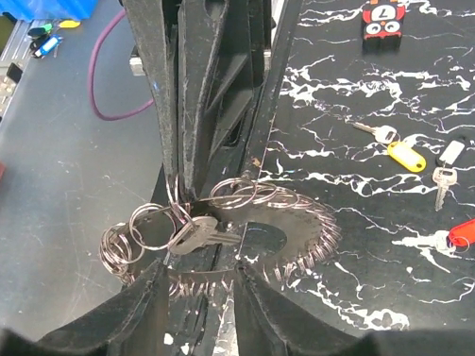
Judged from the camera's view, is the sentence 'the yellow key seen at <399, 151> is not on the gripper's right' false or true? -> False.
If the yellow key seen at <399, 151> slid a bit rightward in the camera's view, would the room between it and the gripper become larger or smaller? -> Larger.
